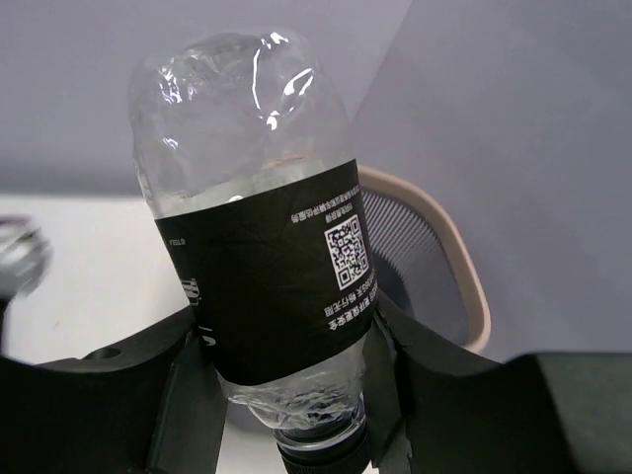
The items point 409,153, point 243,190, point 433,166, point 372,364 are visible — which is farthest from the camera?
point 409,153

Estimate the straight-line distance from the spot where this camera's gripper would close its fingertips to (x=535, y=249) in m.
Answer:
0.428

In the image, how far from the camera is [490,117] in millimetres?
534

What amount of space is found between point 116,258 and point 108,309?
0.098 metres

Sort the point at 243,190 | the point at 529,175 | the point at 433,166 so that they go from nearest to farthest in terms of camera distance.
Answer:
the point at 243,190
the point at 529,175
the point at 433,166

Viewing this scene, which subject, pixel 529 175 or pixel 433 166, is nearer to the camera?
pixel 529 175

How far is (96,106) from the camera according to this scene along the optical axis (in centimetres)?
62.3

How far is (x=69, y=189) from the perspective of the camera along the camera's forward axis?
0.718 meters

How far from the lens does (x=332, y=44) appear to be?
2.214ft

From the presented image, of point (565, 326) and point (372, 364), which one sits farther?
point (565, 326)

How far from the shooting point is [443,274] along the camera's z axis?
47.6 centimetres

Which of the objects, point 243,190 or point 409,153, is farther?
point 409,153

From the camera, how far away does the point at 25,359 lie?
1.584ft

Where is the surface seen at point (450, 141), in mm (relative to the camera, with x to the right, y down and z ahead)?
(207, -156, 594)

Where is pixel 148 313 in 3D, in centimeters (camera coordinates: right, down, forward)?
(-25.5, 10.7, 58.5)

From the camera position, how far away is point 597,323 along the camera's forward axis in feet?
1.356

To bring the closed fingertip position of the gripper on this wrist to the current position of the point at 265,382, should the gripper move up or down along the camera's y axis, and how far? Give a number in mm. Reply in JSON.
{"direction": "down", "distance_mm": 18}

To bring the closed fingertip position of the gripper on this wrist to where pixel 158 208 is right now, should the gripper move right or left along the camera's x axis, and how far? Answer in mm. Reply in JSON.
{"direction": "left", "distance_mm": 31}

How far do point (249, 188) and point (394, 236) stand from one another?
1.550 feet

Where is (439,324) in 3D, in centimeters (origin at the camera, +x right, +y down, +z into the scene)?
(14.5, 9.6, 45.3)

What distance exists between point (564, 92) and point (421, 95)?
241 mm

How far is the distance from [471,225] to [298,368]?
20.47 inches

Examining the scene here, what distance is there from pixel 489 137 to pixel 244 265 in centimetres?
53.8

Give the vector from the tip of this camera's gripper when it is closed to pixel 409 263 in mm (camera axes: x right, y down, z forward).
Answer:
(134, 11, 383)

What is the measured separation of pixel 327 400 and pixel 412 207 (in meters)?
0.439

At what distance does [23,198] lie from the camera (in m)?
0.639

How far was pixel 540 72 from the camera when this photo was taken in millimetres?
474
